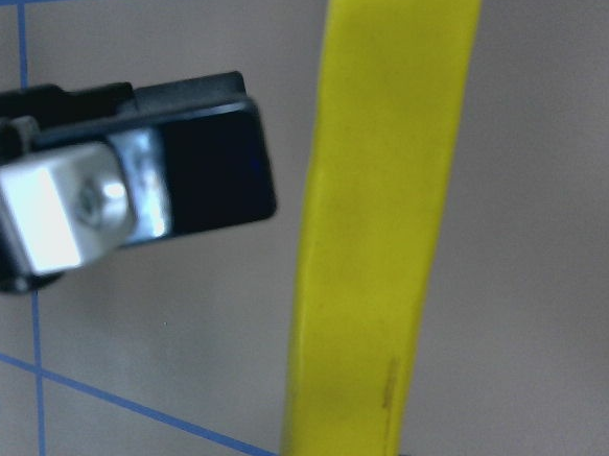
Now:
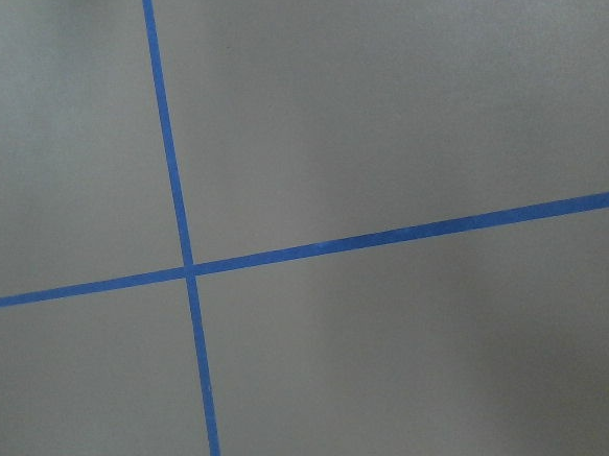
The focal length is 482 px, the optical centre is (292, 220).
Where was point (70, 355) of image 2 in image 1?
[237, 64]
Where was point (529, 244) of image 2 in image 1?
out of view
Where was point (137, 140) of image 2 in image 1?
out of view
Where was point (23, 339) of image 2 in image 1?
[176, 38]
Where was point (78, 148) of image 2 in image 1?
out of view
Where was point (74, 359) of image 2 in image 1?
[242, 69]
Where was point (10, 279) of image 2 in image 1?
out of view
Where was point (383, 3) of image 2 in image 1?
out of view
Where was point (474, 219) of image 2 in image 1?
out of view
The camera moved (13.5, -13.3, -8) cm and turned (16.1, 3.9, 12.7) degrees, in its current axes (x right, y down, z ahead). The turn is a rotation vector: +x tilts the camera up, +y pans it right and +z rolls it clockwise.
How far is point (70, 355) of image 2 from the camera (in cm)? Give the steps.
In image 1: (237, 64)
Lens distortion: small
Corrected for the turn = (237, 64) rotated by (-16.1, -3.9, -12.7) degrees = (189, 221)
Disparity in y = 221 - 355 = -134 px
Pixels from centre = 221 - 220 = 1 px
Depth = (focal length · move down - pixels from centre · move ahead) / disparity = (482 · (-13.3) - 1 · (-8)) / (-134) = (-6410.6 - (-8)) / (-134) = -6402.6 / (-134) = 47.8 cm
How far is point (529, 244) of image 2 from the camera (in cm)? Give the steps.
In image 1: out of view, so can't triangulate
Estimated depth ≈ 33.6 cm
